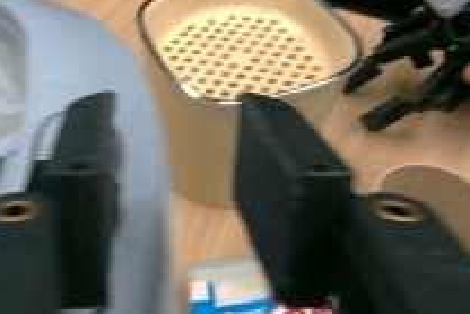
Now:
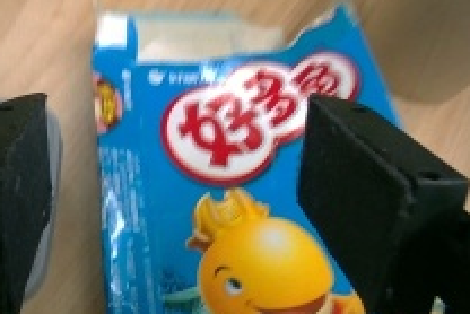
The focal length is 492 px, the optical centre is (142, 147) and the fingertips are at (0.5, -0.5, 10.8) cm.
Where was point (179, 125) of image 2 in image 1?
out of view
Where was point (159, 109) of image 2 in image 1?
out of view
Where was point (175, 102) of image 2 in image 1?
out of view
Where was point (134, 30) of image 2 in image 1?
[211, 288]
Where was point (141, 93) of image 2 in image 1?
out of view
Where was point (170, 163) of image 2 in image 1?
out of view
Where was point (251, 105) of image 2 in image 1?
out of view
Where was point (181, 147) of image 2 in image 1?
out of view
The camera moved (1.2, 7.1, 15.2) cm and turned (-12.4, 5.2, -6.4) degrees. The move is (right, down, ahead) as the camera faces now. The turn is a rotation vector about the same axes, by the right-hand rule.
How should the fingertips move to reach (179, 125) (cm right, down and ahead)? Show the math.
In image 1: out of view, so can't triangulate
Estimated depth: about 18.4 cm
Right of the camera = (x - centre x) * depth / focal length = (179 - 142) * 18.4 / 492 = 1.4 cm
Down from the camera = (y - centre y) * depth / focal length = (125 - 147) * 18.4 / 492 = -0.8 cm
From the fingertips = (right, down, depth) - fingertips = (1.4, -0.8, 18.4) - (0.5, -0.5, 10.8) = (0.9, -0.3, 7.6) cm
Would the fingertips close on that exact spot? no
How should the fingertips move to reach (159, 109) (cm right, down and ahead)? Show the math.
In image 1: out of view, so can't triangulate
Estimated depth: about 18.6 cm
Right of the camera = (x - centre x) * depth / focal length = (159 - 142) * 18.6 / 492 = 0.6 cm
Down from the camera = (y - centre y) * depth / focal length = (109 - 147) * 18.6 / 492 = -1.4 cm
From the fingertips = (right, down, depth) - fingertips = (0.6, -1.4, 18.6) - (0.5, -0.5, 10.8) = (0.1, -0.9, 7.8) cm
Would the fingertips close on that exact spot? no
